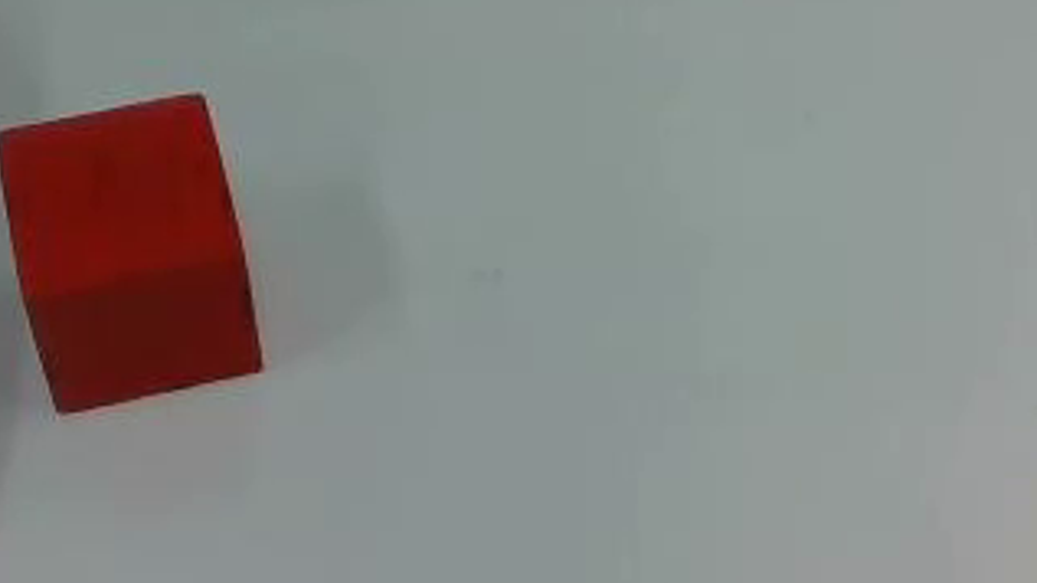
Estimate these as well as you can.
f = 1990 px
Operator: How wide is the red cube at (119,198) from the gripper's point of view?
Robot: Roughly 4.8 cm.
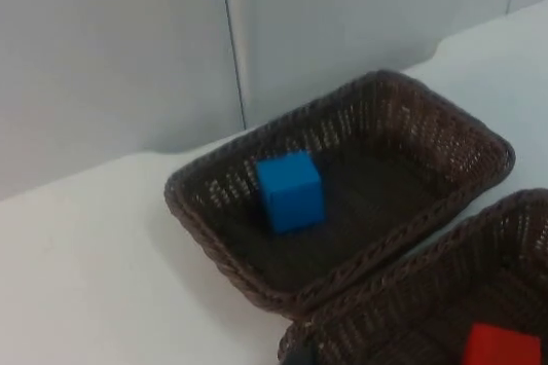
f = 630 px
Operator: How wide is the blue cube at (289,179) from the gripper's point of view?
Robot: Roughly 5.5 cm.
